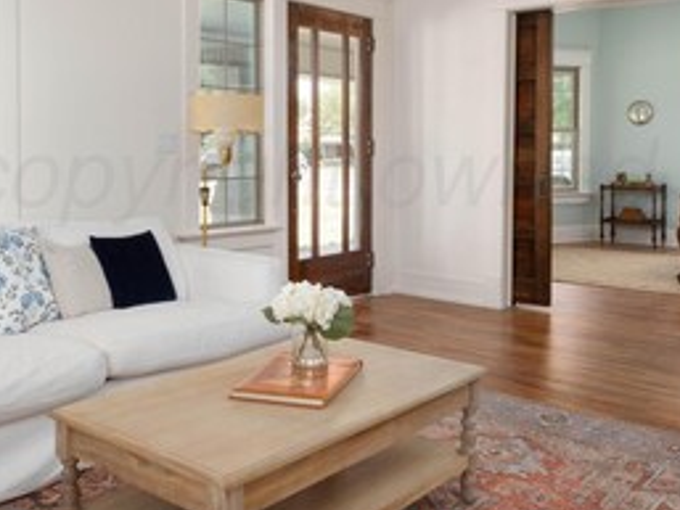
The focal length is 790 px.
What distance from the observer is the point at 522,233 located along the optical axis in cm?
606

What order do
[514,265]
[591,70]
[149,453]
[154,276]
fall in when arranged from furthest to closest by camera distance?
[591,70] → [514,265] → [154,276] → [149,453]

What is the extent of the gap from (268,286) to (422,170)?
291 cm

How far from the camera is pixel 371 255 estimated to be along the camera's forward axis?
6.46 m

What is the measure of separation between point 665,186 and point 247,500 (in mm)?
8540

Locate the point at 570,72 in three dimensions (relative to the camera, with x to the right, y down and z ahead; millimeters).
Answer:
(2787, -2235, 9456)

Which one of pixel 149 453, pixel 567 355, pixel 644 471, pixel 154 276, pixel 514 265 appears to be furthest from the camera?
pixel 514 265

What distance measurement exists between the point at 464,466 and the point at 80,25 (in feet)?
10.0

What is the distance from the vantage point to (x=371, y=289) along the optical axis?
21.3ft

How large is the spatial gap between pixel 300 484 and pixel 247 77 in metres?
3.78

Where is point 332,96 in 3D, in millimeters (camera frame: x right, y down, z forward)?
(-62, -1228, 5959)

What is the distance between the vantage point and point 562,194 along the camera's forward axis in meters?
9.60

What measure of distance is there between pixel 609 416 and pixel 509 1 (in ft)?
10.8

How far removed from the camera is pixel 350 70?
6102 millimetres

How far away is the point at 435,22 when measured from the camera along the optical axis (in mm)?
6194

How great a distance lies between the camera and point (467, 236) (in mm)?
6217

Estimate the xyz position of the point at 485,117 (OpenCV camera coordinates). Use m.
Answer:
(1.11, -1.07, 6.00)

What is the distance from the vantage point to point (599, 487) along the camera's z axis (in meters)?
2.91

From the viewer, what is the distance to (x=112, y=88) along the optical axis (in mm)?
4362

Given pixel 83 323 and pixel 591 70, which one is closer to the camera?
pixel 83 323

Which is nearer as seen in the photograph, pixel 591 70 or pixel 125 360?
pixel 125 360

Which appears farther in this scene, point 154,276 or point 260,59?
point 260,59

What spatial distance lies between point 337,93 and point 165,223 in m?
1.95
